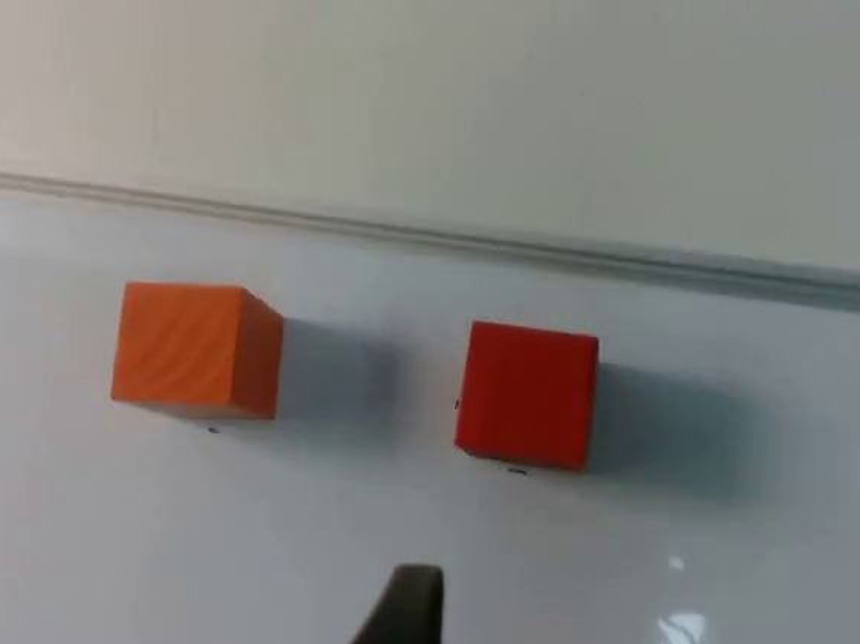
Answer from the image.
### If a box is put right beside the orange cube located at (x=199, y=346) on its left-hand side in the picture, is it horizontally closer to the red cube located at (x=530, y=376) than the orange cube located at (x=199, y=346) is?
no

### Reading the photo left to right like a line of English text, do you come to the orange cube located at (x=199, y=346) before or after the photo's centre?
before

